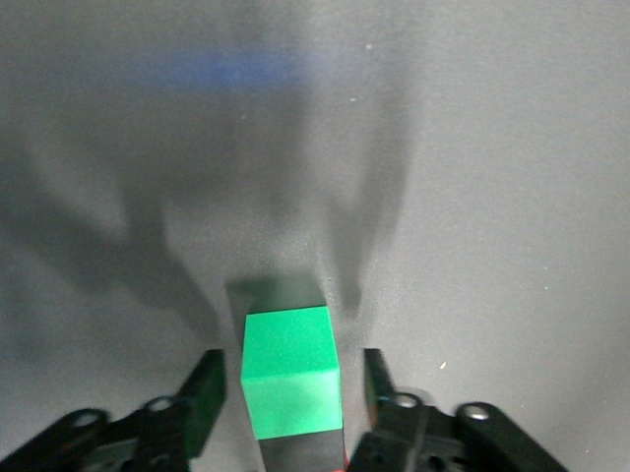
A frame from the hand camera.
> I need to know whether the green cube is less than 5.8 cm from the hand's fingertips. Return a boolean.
true
